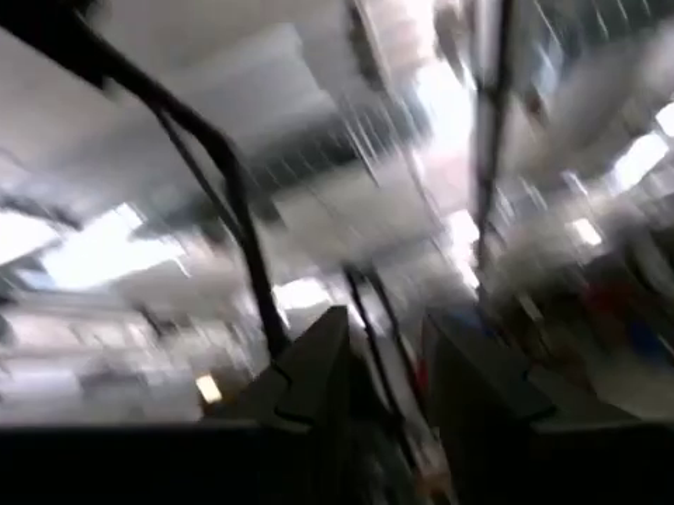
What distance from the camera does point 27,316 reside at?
2.04 m

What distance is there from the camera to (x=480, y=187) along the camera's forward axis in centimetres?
201.0

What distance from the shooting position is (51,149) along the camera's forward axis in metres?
1.16

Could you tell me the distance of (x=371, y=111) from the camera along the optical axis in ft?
4.45

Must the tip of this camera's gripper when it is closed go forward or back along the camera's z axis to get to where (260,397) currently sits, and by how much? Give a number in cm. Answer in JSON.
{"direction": "back", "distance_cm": 4.6}

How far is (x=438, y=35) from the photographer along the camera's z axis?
1142mm

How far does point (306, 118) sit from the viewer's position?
1314mm

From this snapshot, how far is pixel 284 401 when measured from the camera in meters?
0.06

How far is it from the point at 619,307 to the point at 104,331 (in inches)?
156.87

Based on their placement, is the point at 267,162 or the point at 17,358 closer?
the point at 267,162

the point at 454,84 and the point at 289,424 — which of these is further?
the point at 454,84

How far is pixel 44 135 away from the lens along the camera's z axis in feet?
3.64

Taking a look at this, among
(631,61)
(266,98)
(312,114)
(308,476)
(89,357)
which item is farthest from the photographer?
(89,357)

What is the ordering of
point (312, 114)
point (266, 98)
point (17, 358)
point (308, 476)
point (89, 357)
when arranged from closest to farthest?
point (308, 476) → point (266, 98) → point (312, 114) → point (17, 358) → point (89, 357)

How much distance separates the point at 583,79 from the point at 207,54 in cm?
119.6

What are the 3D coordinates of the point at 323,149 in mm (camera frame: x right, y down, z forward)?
(-42, -335, 1477)

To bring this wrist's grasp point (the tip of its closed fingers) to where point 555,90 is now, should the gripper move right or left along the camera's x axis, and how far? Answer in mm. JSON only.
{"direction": "right", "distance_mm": 712}

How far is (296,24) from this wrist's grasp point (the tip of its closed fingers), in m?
1.02

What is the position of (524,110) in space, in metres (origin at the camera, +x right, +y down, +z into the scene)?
(0.643, -0.488, 1.534)

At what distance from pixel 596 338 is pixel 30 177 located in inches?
164.22

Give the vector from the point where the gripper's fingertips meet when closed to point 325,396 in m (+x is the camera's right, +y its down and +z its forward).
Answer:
(-0.015, 0.003, -0.044)

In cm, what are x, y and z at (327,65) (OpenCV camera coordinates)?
(-2.2, -47.1, 113.7)

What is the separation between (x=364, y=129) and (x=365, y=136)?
0.133ft

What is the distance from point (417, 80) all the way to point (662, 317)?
3721 mm

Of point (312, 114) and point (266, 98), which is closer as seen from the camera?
point (266, 98)

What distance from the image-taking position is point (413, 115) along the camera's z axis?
4.714 feet

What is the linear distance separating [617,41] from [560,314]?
10.364ft
